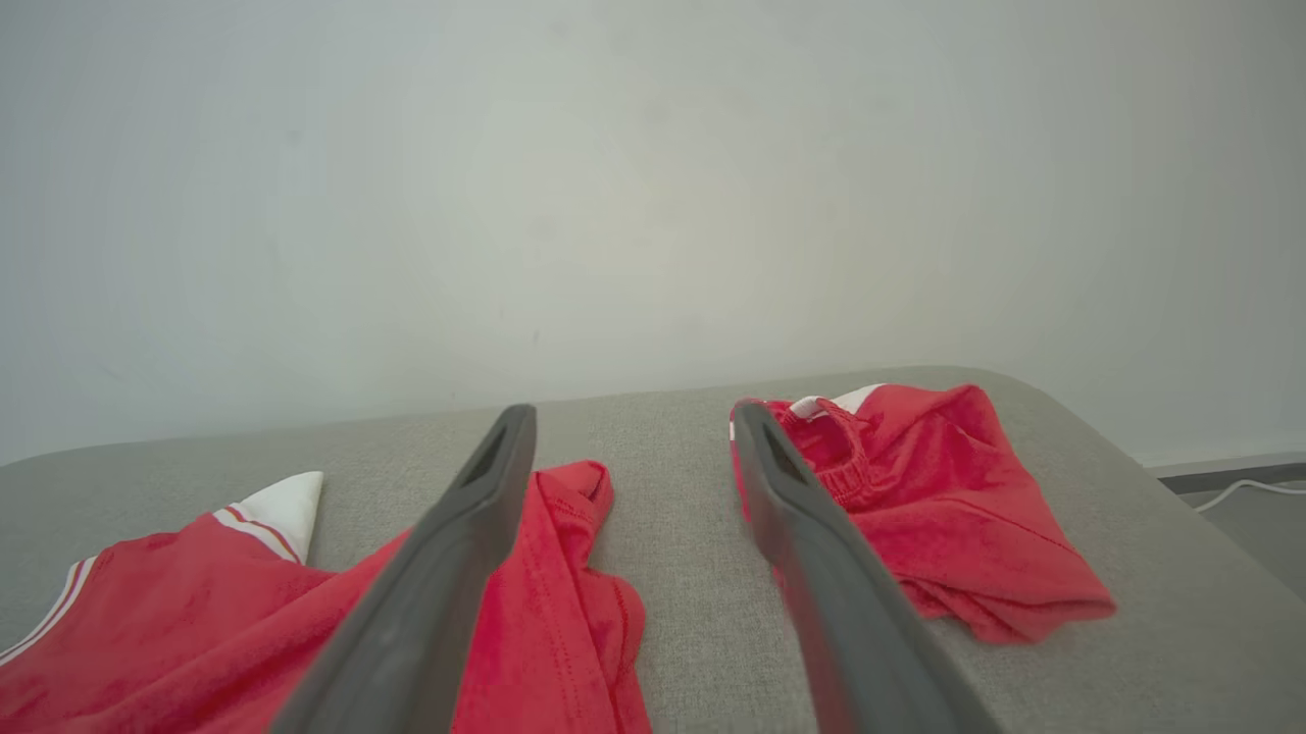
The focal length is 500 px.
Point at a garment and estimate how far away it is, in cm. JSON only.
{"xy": [904, 447], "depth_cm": 26.6}
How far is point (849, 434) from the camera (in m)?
0.256
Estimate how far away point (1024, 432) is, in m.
0.352
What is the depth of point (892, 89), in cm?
44.4
